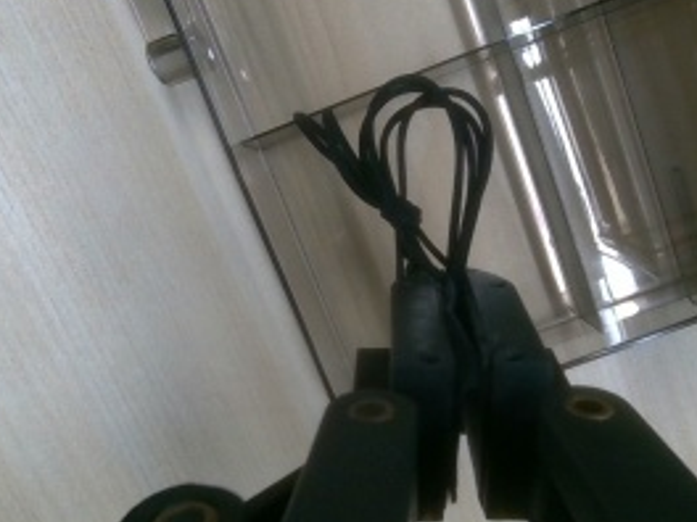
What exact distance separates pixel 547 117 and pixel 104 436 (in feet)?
0.502

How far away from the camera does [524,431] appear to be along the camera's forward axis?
7.2cm

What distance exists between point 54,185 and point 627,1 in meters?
0.156

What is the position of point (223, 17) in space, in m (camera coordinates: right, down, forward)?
(-0.031, -0.061, 0.149)

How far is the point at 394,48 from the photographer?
14.8 centimetres

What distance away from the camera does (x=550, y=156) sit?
0.497 feet

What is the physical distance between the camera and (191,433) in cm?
16.9

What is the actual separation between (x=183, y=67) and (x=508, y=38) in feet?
0.266

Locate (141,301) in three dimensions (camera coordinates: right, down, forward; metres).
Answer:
(-0.056, 0.011, 0.162)

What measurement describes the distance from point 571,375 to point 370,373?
0.105 meters

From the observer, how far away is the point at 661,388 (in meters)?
0.164

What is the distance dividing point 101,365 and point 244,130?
0.077 meters

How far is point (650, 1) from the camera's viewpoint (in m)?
0.143

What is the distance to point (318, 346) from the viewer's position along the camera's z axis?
0.535ft

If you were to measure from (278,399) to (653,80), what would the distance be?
0.135 m

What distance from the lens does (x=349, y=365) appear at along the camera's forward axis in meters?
0.164

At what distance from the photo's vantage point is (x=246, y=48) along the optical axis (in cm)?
15.0

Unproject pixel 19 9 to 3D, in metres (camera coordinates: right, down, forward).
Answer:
(-0.081, -0.062, 0.150)
